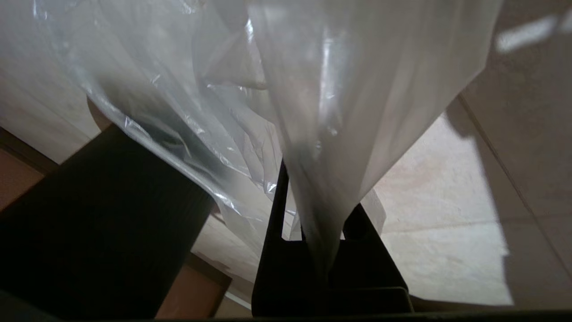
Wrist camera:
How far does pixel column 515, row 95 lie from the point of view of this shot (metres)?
Approximately 0.224 m
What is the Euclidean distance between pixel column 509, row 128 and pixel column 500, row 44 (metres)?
Approximately 0.080 m
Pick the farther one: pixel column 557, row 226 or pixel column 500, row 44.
Pixel column 557, row 226
